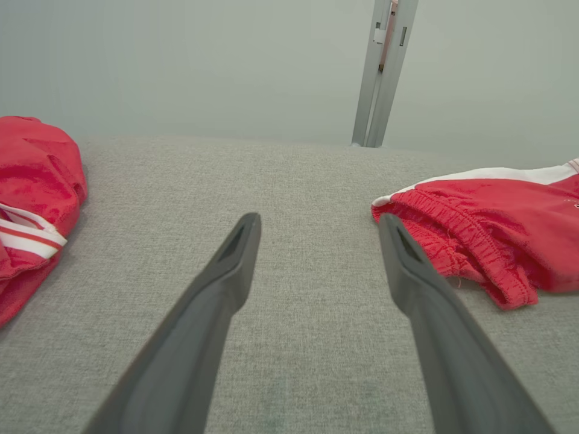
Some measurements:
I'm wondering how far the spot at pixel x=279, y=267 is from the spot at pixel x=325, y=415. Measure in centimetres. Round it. 10 cm.
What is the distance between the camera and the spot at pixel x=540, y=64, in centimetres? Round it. 58 cm.
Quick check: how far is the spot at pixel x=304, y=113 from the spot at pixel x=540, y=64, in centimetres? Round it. 53 cm.
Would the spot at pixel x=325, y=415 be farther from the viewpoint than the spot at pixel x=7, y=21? Nope.
